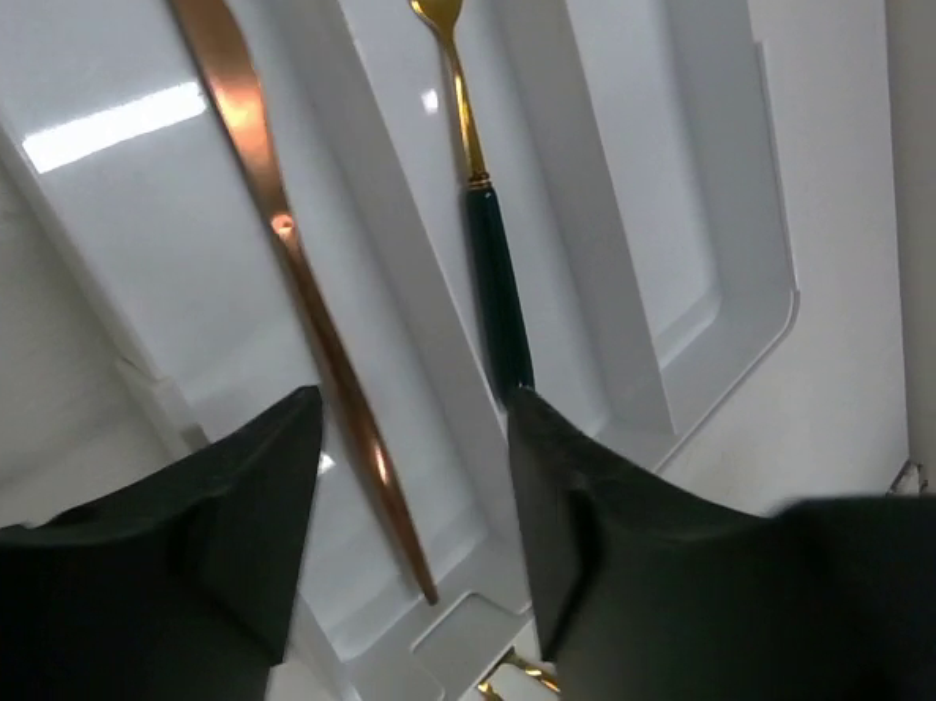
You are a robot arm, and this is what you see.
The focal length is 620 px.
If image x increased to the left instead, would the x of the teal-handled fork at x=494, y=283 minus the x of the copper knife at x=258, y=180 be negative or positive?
Negative.
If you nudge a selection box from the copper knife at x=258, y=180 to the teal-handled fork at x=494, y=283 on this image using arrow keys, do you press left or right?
Right.
